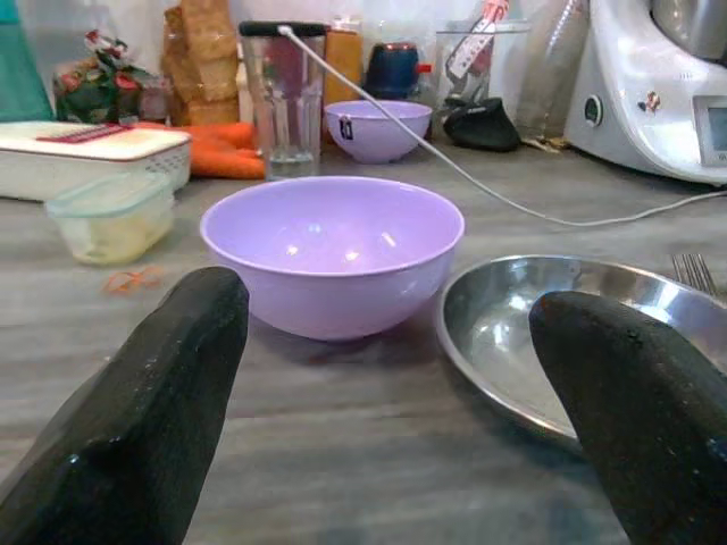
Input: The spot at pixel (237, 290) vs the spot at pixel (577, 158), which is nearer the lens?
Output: The spot at pixel (237, 290)
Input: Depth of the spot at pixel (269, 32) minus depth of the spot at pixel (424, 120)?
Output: About -18.9 cm
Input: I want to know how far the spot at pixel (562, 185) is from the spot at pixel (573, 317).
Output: About 48.8 cm
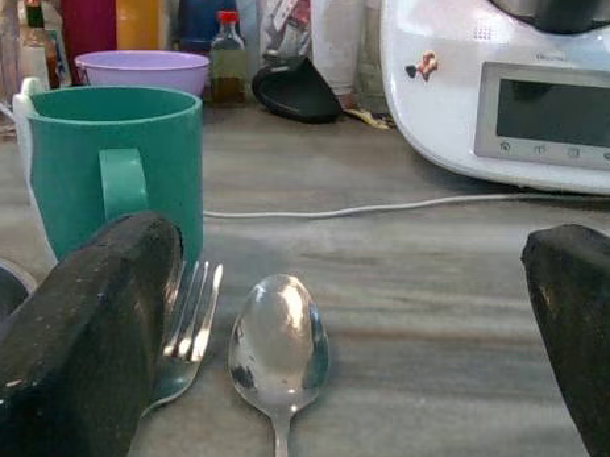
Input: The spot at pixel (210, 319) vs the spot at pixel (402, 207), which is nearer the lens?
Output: The spot at pixel (210, 319)
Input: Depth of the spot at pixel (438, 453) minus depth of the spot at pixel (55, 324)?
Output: About 12.5 cm
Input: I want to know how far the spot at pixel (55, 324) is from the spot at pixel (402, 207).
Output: About 34.1 cm
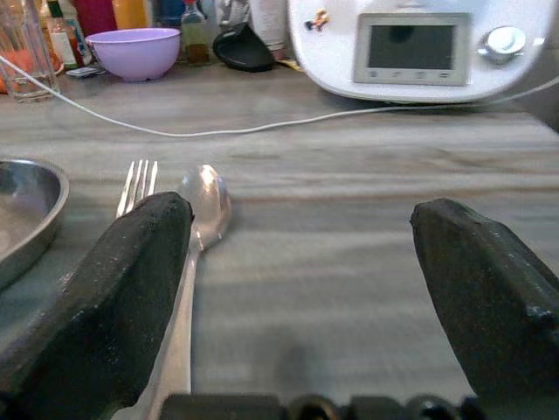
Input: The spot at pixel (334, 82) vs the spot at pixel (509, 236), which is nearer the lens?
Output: The spot at pixel (509, 236)
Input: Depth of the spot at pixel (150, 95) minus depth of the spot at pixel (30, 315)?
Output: About 32.2 cm
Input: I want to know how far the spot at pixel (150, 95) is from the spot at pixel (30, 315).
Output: About 38.7 cm
